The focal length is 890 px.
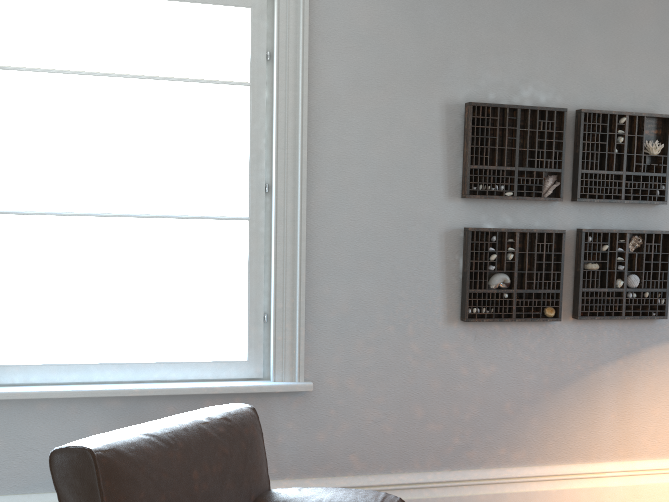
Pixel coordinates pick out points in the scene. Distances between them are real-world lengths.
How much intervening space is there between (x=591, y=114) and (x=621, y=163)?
0.27 m

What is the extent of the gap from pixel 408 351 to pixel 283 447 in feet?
2.22

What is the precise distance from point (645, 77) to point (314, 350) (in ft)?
6.56

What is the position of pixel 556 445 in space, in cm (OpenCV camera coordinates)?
(103, 90, 402)

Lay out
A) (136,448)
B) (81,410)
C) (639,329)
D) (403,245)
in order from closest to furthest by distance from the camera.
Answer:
(136,448)
(81,410)
(403,245)
(639,329)

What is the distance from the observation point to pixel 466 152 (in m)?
3.86

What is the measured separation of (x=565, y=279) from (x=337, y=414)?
1.22 meters

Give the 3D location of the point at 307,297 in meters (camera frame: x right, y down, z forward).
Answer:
(-0.11, 0.20, 3.76)

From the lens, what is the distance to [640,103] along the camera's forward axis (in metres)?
4.10

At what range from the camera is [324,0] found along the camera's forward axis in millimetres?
3773

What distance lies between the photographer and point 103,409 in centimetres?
358

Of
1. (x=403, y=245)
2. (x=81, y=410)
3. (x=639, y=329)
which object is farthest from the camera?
(x=639, y=329)

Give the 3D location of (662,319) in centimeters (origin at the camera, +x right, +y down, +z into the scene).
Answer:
(156, 33, 413)

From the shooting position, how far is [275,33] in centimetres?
372

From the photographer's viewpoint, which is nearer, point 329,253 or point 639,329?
point 329,253

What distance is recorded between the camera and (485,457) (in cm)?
394

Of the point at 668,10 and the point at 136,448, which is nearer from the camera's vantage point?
the point at 136,448

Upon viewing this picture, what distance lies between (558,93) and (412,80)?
2.28 ft

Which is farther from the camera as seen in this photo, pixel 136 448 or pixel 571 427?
pixel 571 427

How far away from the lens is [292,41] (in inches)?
147

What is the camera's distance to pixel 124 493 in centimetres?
243

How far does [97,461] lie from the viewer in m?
2.40

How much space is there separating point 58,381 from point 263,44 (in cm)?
161
